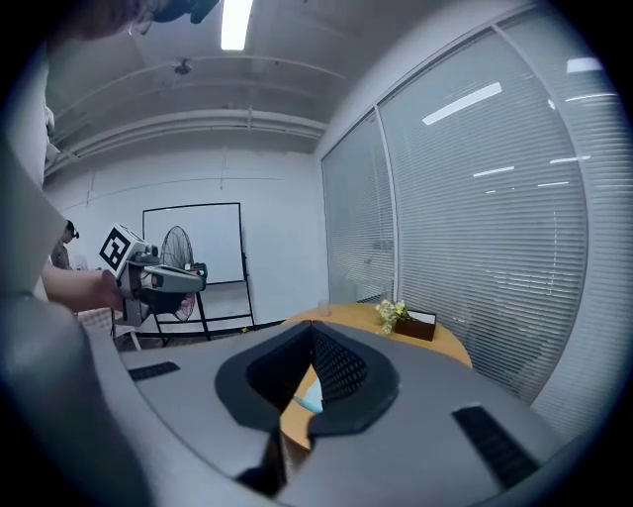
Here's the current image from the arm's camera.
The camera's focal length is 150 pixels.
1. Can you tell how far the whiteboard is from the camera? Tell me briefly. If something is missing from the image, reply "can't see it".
Somewhere near 1.51 m.
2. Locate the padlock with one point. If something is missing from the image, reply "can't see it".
can't see it
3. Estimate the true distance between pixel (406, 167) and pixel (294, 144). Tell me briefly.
Around 2.08 m, point to point.
